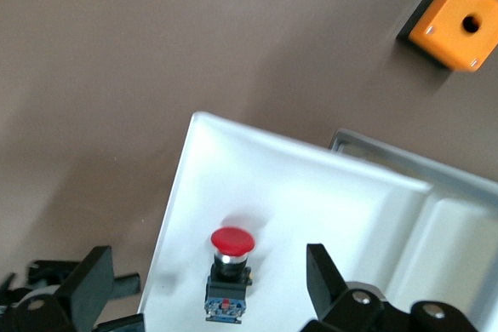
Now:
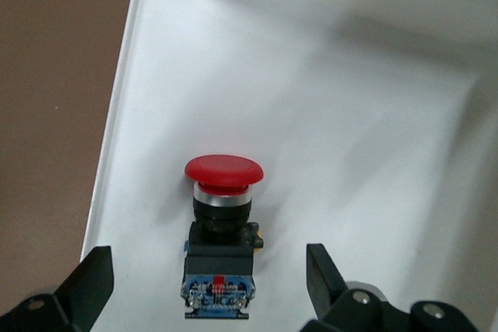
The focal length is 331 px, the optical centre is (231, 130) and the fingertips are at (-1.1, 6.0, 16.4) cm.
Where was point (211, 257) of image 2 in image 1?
[222, 289]
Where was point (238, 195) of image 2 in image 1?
[240, 256]
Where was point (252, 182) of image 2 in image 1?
[248, 250]
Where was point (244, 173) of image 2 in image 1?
[244, 244]
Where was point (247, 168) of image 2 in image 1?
[246, 242]
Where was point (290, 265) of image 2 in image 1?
[269, 292]
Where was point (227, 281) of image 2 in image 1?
[230, 302]
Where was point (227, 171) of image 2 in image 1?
[235, 243]
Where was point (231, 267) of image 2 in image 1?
[233, 295]
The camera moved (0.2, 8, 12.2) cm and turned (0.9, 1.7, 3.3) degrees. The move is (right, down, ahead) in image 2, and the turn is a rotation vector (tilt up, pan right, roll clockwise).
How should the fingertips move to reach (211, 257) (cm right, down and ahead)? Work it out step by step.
In image 1: (222, 289)
Lens distortion: small
With the camera's turn undone = (222, 289) rotated by (-0.9, -1.7, -3.3) degrees = (221, 296)
Disparity in y = 296 - 257 = 39 px
Pixels from centre = 296 - 130 = 166 px
Depth = (focal length · move down - pixels from centre · move ahead) / disparity = (331 · 8 - 166 · 12.2) / 39 = (2648 - 2025.2) / 39 = 622.8 / 39 = 16.0 cm
Right of the camera = (x - centre x) · depth / focal length = (211 - 231) · 16.0 / 331 = -1.0 cm
Down from the camera = (y - centre y) · depth / focal length = (257 - 130) · 16.0 / 331 = 6.1 cm
Offset = (right, down, depth) - fingertips = (-1.0, 6.1, 16.0) - (-1.1, 6.0, 16.4) = (0.1, 0.1, -0.4) cm
Between the fingers? yes
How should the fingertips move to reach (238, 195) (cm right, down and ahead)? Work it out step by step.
In image 1: (240, 256)
Lens distortion: small
With the camera's turn undone = (240, 256) rotated by (-0.9, -1.7, -3.3) degrees = (238, 261)
Disparity in y = 261 - 195 = 66 px
Pixels from centre = 261 - 130 = 131 px
Depth = (focal length · move down - pixels from centre · move ahead) / disparity = (331 · 8 - 131 · 12.2) / 66 = (2648 - 1598.2) / 66 = 1049.8 / 66 = 15.9 cm
Right of the camera = (x - centre x) · depth / focal length = (238 - 231) · 15.9 / 331 = 0.3 cm
Down from the camera = (y - centre y) · depth / focal length = (195 - 130) · 15.9 / 331 = 3.1 cm
Offset = (right, down, depth) - fingertips = (0.3, 3.1, 15.9) - (-1.1, 6.0, 16.4) = (1.4, -2.9, -0.5) cm
Between the fingers? no
